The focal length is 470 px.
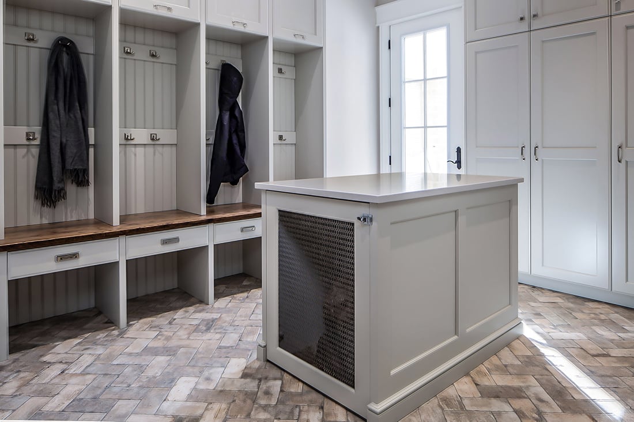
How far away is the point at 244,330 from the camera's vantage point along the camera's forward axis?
108 inches

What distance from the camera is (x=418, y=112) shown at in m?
4.20

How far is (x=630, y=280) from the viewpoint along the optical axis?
297 cm

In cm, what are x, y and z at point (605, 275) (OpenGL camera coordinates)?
(189, -42, -306)

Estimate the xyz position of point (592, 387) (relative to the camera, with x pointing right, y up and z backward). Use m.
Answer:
(1.20, -0.77, -2.03)

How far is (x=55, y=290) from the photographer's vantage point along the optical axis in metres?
2.94

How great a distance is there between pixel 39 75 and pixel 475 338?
9.40 ft

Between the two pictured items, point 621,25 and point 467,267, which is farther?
point 621,25

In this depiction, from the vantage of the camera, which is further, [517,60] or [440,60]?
[440,60]

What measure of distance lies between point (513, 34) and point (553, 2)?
12.1 inches

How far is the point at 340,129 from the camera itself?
412 cm

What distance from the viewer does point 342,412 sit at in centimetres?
185

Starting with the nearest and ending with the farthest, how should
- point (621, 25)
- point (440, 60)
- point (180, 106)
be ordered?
point (621, 25), point (180, 106), point (440, 60)

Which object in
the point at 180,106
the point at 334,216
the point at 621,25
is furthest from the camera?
the point at 180,106

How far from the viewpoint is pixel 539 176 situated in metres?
3.31

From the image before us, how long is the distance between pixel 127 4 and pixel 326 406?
8.16 ft

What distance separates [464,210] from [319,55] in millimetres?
2352

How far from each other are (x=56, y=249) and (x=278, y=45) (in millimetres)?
2304

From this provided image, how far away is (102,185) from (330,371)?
1.89m

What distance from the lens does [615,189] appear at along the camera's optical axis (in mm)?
2967

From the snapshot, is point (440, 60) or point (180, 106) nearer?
point (180, 106)

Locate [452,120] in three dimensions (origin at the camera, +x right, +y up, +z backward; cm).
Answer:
(115, 76, -395)

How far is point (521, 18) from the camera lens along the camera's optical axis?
10.7 ft
